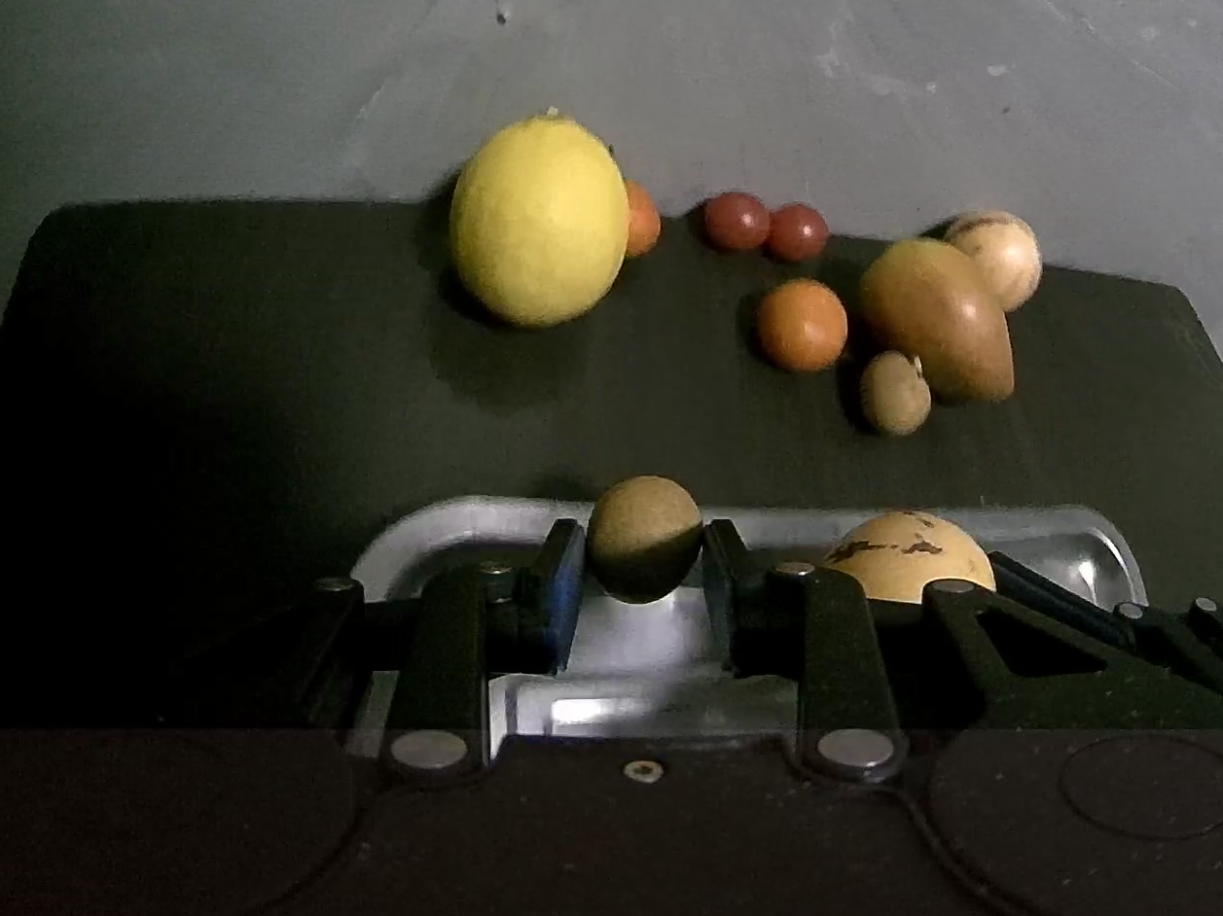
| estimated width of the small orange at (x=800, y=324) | 3.1 cm |
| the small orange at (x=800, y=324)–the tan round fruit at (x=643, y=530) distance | 11.4 cm |
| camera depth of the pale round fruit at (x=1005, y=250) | 30.1 cm |
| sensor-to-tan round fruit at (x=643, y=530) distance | 15.4 cm |
